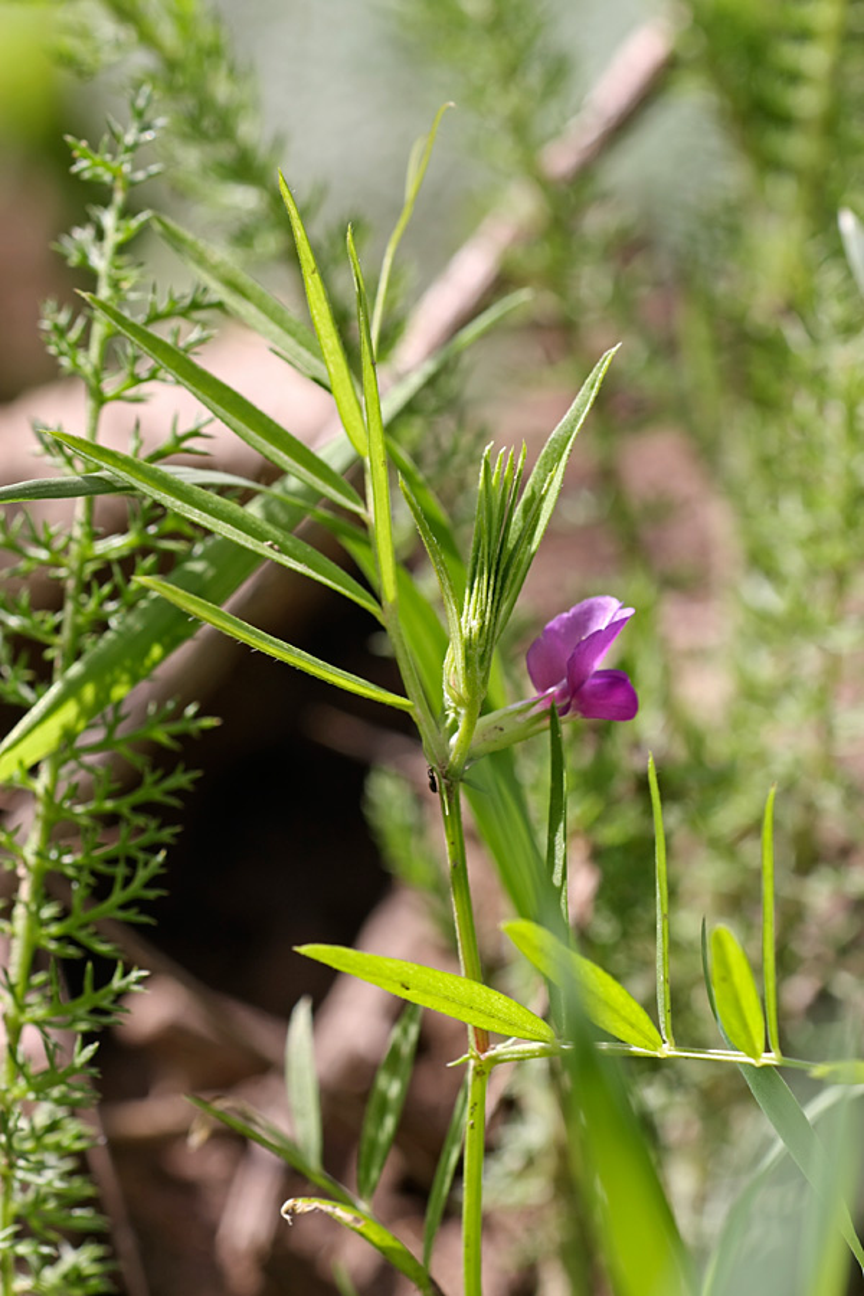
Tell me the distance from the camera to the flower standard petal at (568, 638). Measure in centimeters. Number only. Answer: 14.6
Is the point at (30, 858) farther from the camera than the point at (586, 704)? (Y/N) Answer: Y
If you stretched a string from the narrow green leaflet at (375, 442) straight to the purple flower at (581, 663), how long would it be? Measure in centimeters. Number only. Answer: 2.7
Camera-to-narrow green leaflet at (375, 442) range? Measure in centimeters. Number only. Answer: 13.2
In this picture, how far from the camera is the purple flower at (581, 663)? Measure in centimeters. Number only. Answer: 14.2
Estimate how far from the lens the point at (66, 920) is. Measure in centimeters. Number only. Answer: 16.6
